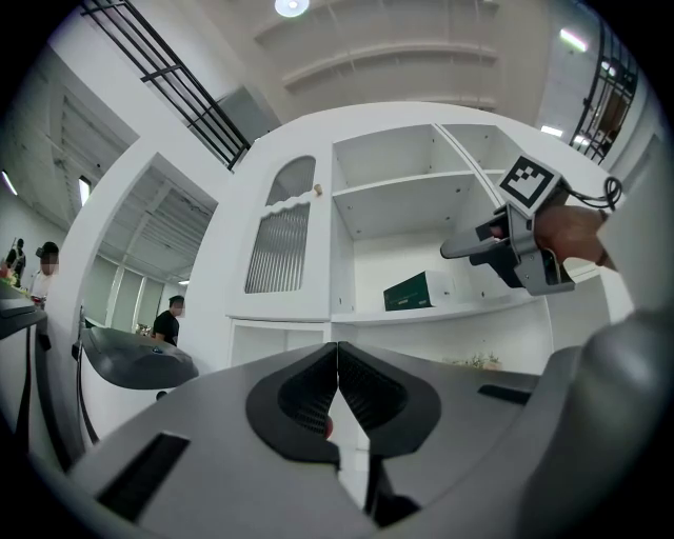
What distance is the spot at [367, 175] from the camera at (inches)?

25.4

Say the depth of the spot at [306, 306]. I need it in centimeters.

29.5

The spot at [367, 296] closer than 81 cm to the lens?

yes

